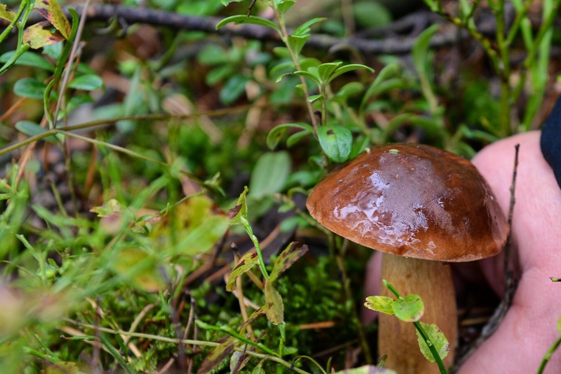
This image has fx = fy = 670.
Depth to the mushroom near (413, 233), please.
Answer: 220 mm
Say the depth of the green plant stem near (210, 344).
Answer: 227 mm
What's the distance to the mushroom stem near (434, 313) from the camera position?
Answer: 266 mm
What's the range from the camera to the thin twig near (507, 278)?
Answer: 265 mm
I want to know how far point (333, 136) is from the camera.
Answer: 246 mm
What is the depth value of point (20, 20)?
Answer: 237 mm
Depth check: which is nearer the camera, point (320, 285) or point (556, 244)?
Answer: point (556, 244)
